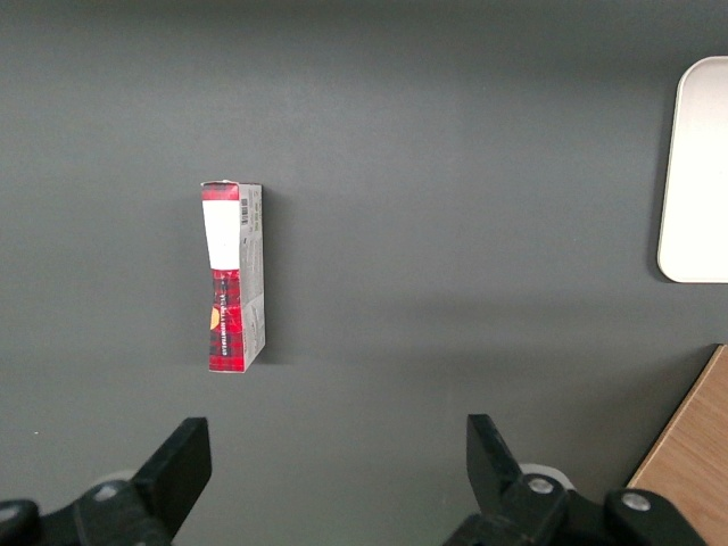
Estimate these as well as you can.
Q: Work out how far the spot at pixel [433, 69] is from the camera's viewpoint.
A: 50.0 cm
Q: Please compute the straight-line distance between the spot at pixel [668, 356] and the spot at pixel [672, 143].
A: 26.6 cm
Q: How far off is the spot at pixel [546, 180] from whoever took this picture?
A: 52.4 cm
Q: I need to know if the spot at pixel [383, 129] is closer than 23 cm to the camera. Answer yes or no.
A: no
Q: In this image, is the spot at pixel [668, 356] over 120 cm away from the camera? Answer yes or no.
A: no
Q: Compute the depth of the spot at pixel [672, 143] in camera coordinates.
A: 51.4 cm
